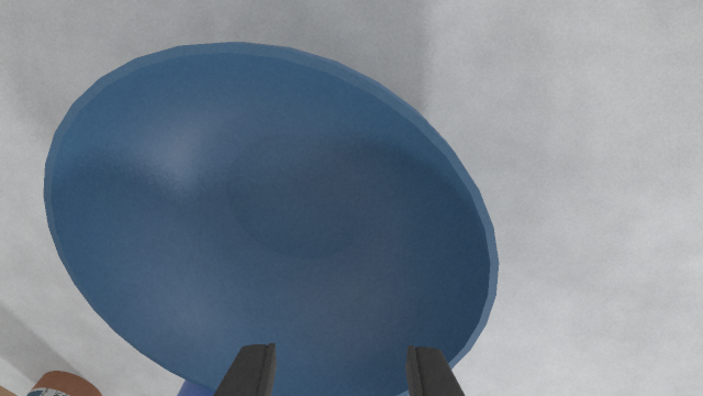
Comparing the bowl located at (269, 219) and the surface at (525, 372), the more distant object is the surface at (525, 372).
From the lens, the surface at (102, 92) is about 15.1cm away.
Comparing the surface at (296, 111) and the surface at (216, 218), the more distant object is the surface at (216, 218).
